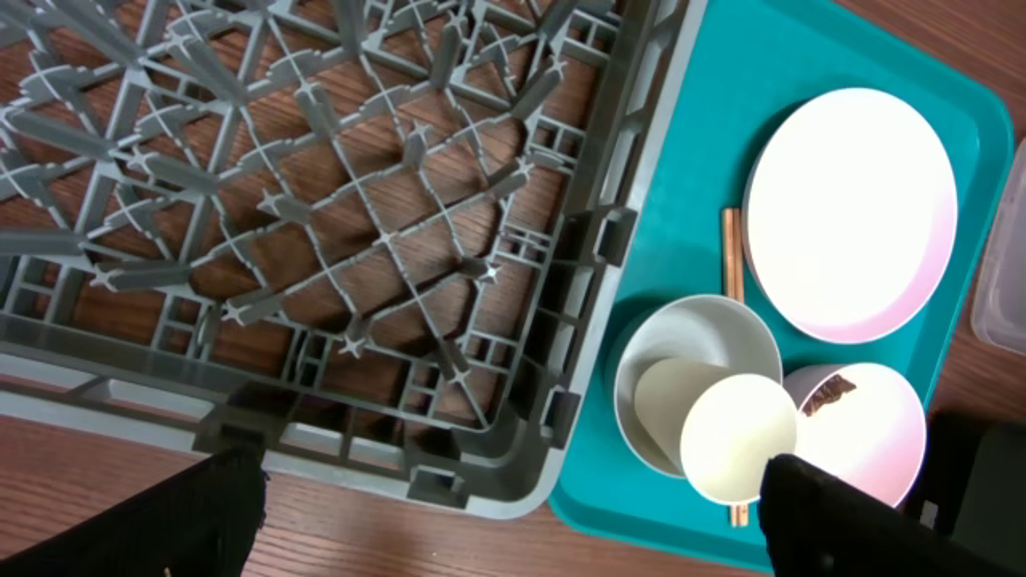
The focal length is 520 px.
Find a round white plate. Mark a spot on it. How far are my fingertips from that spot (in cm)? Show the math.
Where the fingertips would meet: pixel (509, 474), depth ≈ 9.5 cm
Round white plate: pixel (850, 199), depth ≈ 39.5 cm
Forward = object depth − fingertip depth = 39.5 − 9.5 = 30.0 cm
Right of the fingertips ≈ 25.7 cm
Down from the fingertips ≈ -10.3 cm
Distance = √(forward² + right² + down²) = √(30.0² + 25.7² + (-10.3)²) = 40.8 cm
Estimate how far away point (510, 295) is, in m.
0.341
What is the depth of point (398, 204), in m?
0.325
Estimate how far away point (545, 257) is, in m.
0.335
